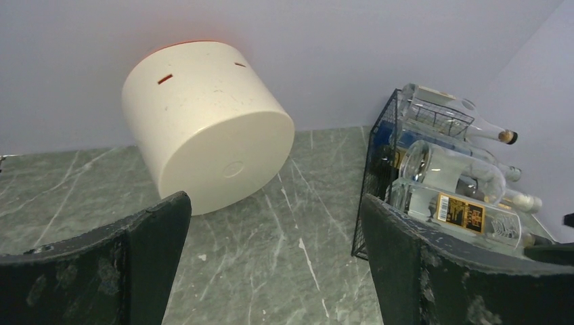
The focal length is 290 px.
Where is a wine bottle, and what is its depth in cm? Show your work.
Pixel: (449, 113)
Endpoints: (401, 100), (517, 136)
Apparent span = √((517 - 401)² + (136 - 100)²) = 121 px
Physical span ≈ 25.8 cm
Depth = focal length · physical span / apparent span = 290 · 25.8 / 121 = 61.8 cm
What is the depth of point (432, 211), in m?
0.44
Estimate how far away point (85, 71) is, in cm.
47.4
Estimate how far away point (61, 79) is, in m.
0.47
